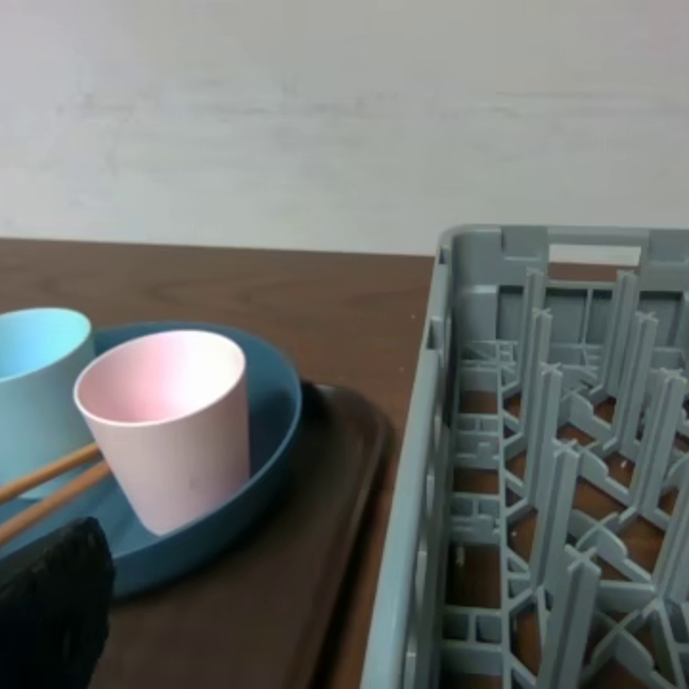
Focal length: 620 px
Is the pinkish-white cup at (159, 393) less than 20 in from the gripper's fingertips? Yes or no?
yes
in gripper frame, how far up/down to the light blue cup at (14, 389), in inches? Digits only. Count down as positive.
2.6
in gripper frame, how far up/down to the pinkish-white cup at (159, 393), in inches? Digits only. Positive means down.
3.3
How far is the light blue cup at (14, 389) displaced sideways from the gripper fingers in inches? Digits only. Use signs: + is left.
6.9
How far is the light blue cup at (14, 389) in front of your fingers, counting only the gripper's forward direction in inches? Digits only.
6.8
